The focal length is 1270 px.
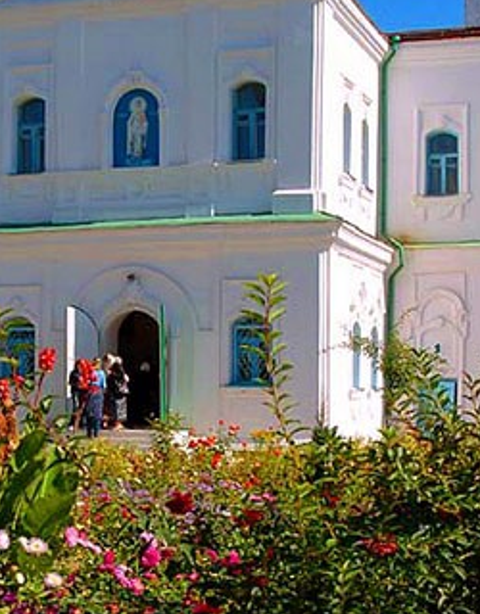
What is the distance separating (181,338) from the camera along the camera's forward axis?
1985 centimetres

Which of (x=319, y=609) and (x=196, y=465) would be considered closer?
(x=319, y=609)

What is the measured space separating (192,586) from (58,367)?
15677 mm

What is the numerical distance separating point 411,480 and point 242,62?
16.6 m

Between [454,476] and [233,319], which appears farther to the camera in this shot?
[233,319]

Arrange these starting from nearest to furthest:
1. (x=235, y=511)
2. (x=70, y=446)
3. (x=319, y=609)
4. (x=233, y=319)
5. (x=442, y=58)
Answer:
(x=319, y=609)
(x=235, y=511)
(x=70, y=446)
(x=233, y=319)
(x=442, y=58)

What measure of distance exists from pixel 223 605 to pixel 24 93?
1814 cm

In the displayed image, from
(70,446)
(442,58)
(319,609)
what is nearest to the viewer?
(319,609)

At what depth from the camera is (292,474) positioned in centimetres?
484

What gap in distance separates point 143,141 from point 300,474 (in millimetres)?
16561

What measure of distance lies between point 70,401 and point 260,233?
13.0ft

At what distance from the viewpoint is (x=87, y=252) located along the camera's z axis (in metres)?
20.5

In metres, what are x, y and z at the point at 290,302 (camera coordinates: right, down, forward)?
(0.77, -0.07, 19.19)

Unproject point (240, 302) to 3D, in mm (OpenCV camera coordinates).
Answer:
(15, -71, 19538)

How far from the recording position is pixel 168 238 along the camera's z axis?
1992cm

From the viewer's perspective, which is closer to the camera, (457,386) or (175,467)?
(175,467)

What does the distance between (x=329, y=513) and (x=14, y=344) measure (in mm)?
16848

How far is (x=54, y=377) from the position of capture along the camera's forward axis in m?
20.2

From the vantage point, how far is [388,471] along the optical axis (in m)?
4.18

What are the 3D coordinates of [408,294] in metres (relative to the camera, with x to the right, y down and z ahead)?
(3.05, -0.22, 23.10)

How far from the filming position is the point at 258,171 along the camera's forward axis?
1986cm

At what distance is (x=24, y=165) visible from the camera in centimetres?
2151

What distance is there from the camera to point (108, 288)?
20.4 metres
